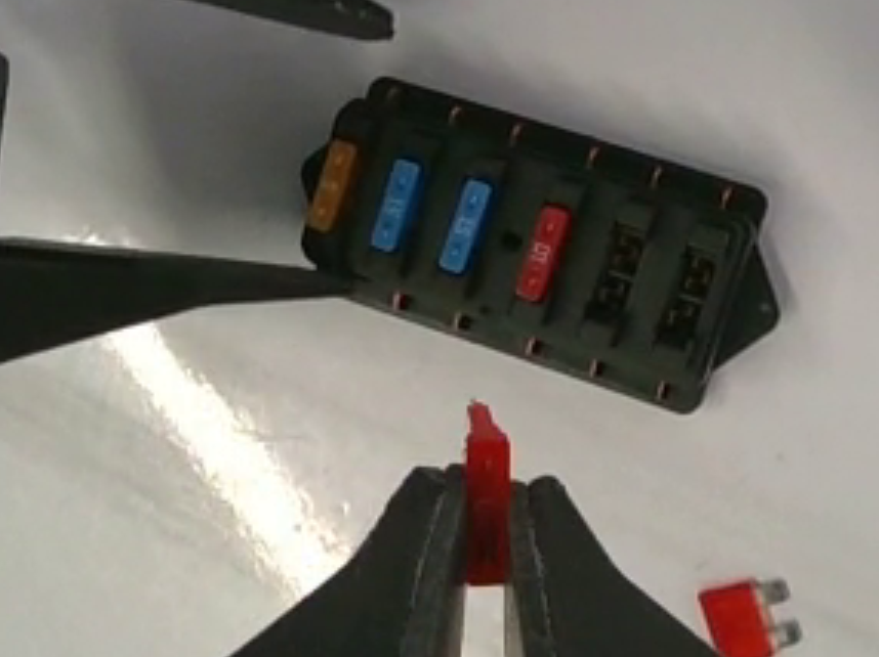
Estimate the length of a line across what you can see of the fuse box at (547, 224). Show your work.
Physical size ≈ 5.2 cm
Edges: (505, 351), (578, 132)
Apparent size = √((578 − 505)² + (351 − 132)²) = 231 px
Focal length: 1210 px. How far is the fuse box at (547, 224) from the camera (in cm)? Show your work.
Depth = focal length × physical size / apparent size = 1210 × 5.2 / 231 = 27.2 cm
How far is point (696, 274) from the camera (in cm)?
24.8
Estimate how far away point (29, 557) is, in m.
0.32
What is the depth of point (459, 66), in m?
0.28
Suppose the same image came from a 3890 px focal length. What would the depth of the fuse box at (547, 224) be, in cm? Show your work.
Depth = focal length × physical size / apparent size = 3890 × 5.2 / 231 = 87.6 cm
